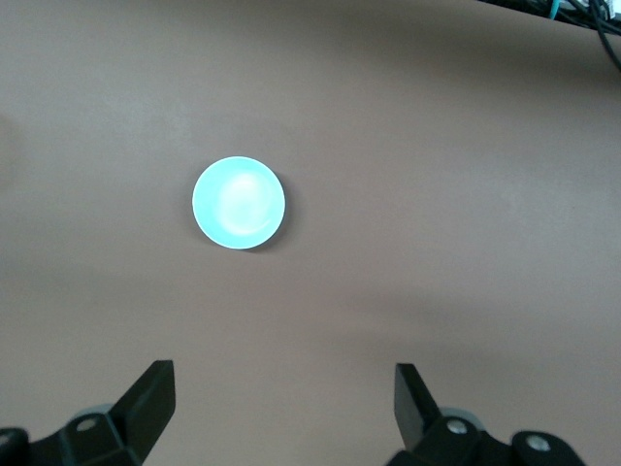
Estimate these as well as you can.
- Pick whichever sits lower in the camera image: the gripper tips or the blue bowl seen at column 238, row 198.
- The gripper tips.
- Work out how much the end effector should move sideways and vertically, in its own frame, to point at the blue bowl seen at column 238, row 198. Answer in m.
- 0.090 meters left, 0.067 meters up.
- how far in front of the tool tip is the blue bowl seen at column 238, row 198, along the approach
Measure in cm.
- Approx. 37.4 centimeters.
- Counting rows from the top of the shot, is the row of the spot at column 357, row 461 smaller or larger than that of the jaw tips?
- Larger.
